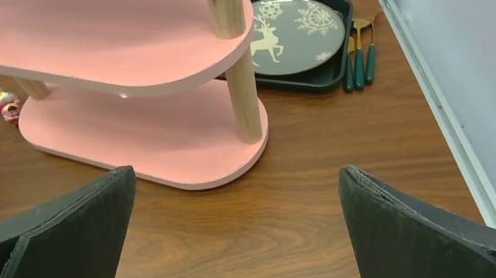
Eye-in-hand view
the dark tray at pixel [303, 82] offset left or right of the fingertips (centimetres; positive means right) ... 9.9
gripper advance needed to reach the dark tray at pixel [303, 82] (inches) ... 12.3
